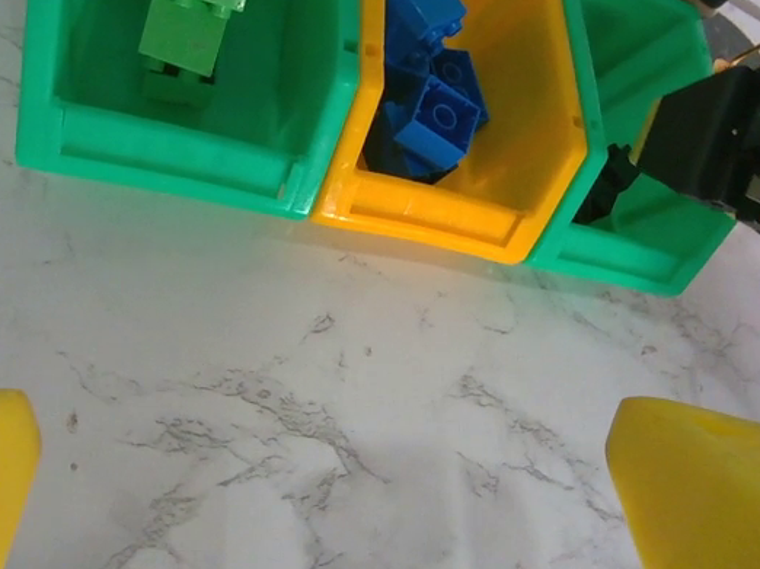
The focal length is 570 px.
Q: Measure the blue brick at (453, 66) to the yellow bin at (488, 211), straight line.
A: 10.3 cm
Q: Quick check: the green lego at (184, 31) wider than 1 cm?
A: Yes
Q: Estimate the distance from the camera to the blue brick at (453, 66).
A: 33.1 cm
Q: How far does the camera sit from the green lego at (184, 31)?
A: 24.0 cm
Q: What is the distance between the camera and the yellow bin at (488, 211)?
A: 27.8 cm
